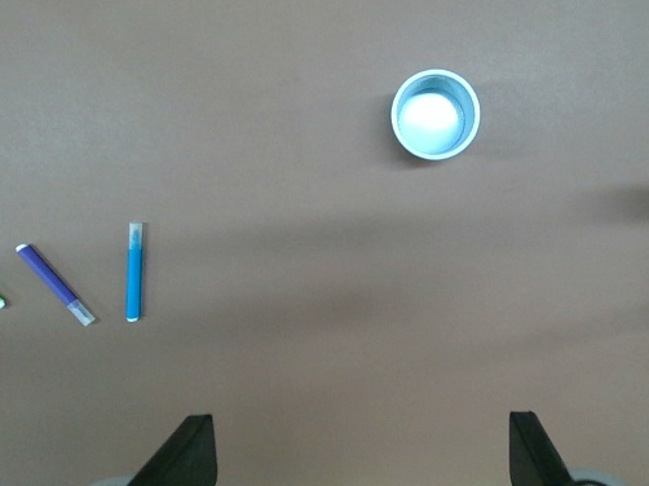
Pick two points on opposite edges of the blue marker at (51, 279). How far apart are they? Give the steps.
Physical size ≈ 13.2 cm
Edge pixels: (20, 244), (90, 322)
Size in the image = √((90 − 20)² + (322 − 244)²) = 105 px
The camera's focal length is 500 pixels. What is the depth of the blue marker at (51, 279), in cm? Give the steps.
Depth = focal length × physical size ÷ size in the image = 500 × 13.2 ÷ 105 = 62.9 cm
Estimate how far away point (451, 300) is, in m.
0.643
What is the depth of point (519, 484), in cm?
13.9
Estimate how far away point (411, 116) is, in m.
0.589
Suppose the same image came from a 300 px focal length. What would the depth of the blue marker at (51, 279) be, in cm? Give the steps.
Depth = focal length × physical size ÷ size in the image = 300 × 13.2 ÷ 105 = 37.7 cm
